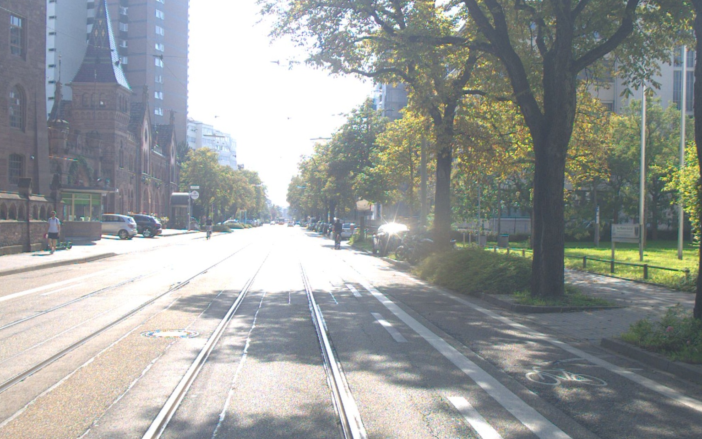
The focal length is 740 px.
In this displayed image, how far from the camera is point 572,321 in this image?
12.8 m

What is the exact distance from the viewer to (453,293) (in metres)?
18.1

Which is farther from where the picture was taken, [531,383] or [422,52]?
[422,52]

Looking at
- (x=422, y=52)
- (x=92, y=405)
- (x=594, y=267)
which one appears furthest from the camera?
(x=594, y=267)

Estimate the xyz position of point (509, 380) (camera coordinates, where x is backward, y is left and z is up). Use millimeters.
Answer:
(-7539, -1612, -1556)

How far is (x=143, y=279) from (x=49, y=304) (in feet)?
18.7

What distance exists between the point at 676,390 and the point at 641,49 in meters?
11.4

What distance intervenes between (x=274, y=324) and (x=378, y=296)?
16.7ft

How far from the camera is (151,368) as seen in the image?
7.67 m

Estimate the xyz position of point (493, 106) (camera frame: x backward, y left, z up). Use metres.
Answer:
(-27.48, -5.28, 3.98)

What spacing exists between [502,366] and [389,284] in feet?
37.4

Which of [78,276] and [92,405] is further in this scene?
[78,276]

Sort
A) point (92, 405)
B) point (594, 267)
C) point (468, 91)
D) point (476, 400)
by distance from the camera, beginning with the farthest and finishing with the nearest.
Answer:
point (468, 91) > point (594, 267) > point (476, 400) > point (92, 405)

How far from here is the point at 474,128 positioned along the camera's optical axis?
24813 millimetres

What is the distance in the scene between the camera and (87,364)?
7.87 m

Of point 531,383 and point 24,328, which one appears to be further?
point 24,328

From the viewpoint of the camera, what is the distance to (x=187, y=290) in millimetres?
16455

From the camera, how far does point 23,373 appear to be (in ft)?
24.2

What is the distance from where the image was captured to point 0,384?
683 centimetres

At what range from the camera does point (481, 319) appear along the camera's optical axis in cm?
1267

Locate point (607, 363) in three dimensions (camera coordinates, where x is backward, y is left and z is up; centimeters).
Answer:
(-881, -305, -163)

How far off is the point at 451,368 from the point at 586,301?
24.8 ft

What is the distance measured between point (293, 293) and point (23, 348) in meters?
8.12
